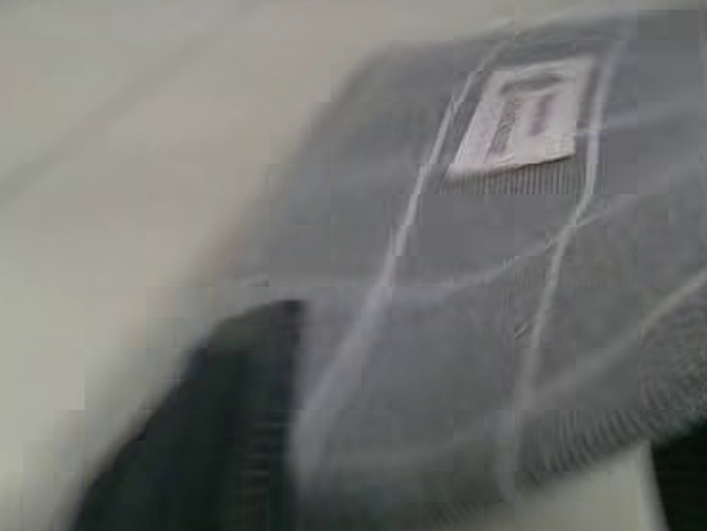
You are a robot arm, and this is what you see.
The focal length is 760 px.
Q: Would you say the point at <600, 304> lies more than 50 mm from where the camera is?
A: Yes
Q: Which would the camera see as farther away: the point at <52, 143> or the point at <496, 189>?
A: The point at <52, 143> is further away.
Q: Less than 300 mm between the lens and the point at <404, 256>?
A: Yes
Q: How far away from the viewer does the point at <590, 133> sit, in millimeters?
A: Depth: 143 mm.
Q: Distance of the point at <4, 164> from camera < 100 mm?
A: No
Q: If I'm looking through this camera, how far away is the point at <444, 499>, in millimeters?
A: Somewhere near 77 mm.
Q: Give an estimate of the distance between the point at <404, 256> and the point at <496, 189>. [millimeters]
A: I'd say 22 mm.
